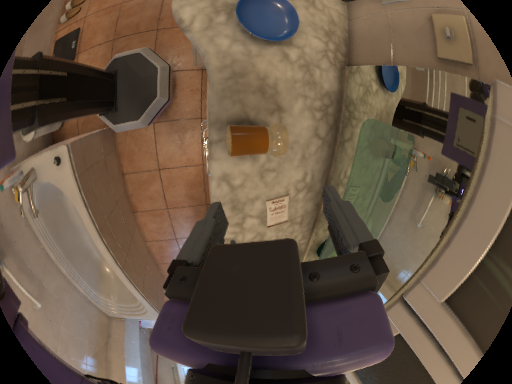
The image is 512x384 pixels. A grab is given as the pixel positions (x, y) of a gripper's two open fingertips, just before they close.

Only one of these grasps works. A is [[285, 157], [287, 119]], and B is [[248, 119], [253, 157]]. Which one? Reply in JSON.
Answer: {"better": "B", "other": "slips"}

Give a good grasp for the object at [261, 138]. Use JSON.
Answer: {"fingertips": [[255, 157], [256, 120]]}

